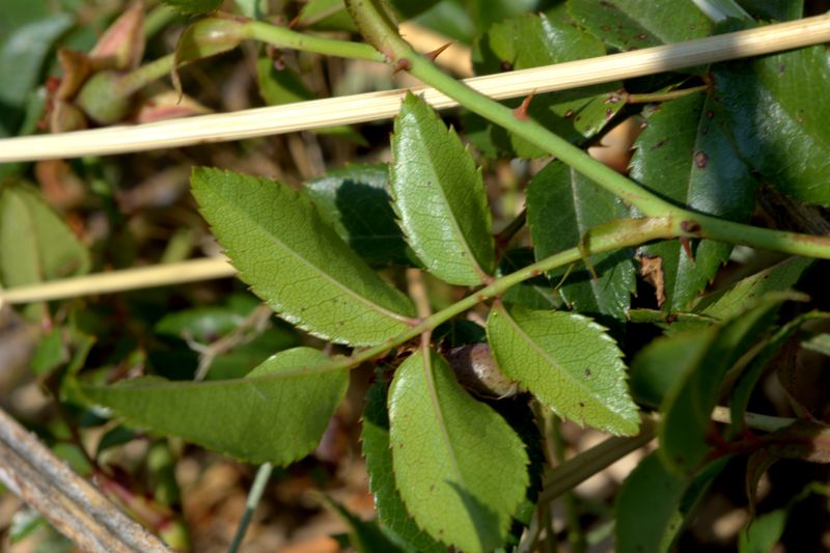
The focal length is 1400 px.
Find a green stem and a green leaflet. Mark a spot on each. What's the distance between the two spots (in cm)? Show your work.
Green stem: at (549, 264), depth ≈ 15.9 cm
Green leaflet: at (239, 408), depth ≈ 14.5 cm
Gap across the image ≈ 3.7 cm
Depth gap = 15.9 - 14.5 = 1.4 cm
Straight-line distance = √(gap across the image² + depth gap²) = √(3.7² + 1.4²) = 4.0 cm
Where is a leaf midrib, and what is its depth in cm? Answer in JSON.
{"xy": [316, 268], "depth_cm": 15.9}
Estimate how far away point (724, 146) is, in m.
0.171
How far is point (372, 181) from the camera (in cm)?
18.6
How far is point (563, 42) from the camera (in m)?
0.181
